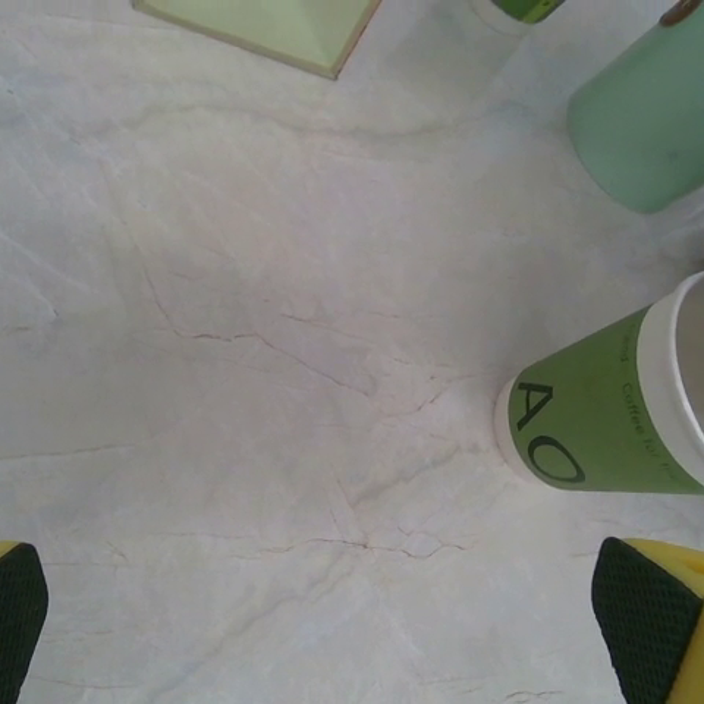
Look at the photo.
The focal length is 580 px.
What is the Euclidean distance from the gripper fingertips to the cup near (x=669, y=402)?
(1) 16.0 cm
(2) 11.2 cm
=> 1
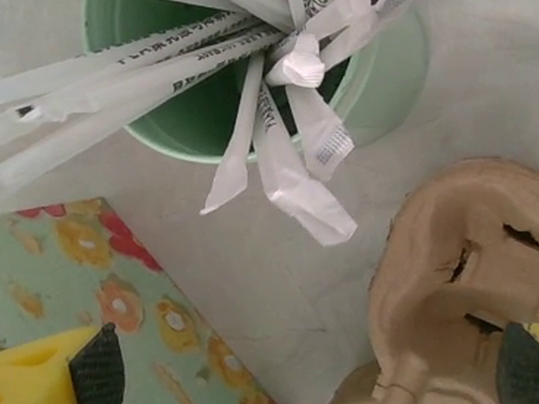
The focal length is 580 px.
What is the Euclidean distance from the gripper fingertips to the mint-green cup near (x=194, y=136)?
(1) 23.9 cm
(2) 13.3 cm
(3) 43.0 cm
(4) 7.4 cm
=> 2
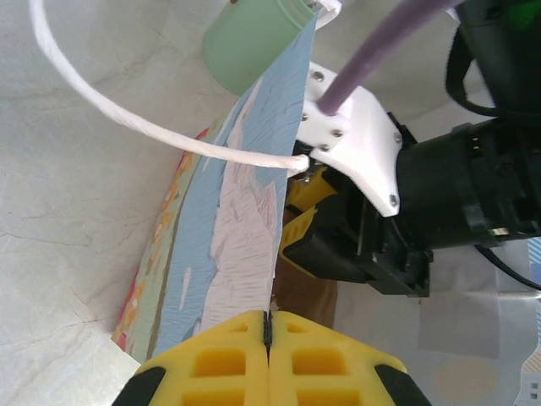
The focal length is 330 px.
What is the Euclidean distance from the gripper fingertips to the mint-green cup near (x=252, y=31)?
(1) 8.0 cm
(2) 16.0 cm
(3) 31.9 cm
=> 3
